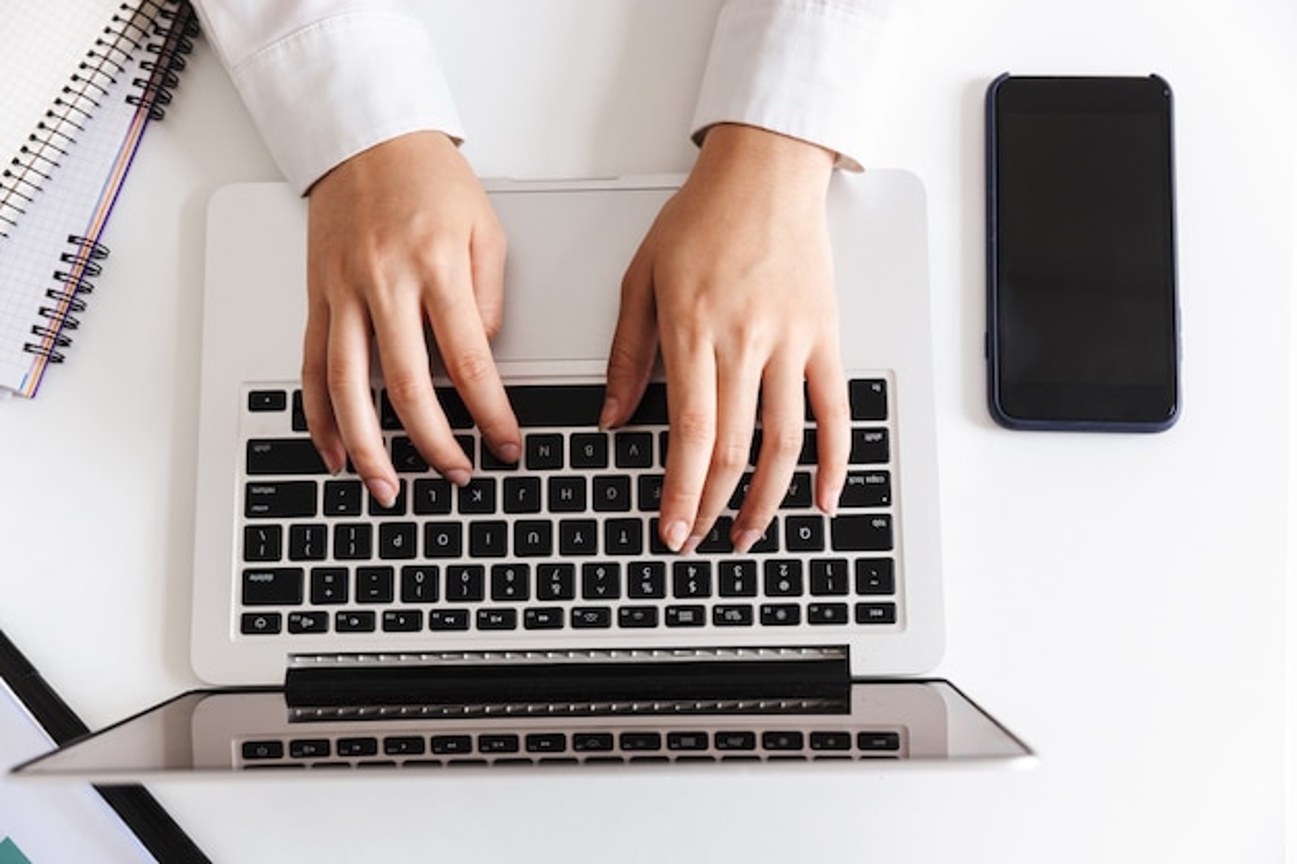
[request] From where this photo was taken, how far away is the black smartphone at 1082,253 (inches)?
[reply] It's roughly 26.8 inches from the lens.
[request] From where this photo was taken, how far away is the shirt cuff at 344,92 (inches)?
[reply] It's roughly 26.6 inches from the lens.
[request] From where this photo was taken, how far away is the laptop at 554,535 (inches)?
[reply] It's roughly 25.9 inches from the lens.
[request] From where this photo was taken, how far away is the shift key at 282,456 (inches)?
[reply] It's roughly 26.3 inches from the lens.
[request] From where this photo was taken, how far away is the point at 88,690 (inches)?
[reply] It's roughly 26.8 inches from the lens.
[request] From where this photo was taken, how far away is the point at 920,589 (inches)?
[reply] It's roughly 25.9 inches from the lens.
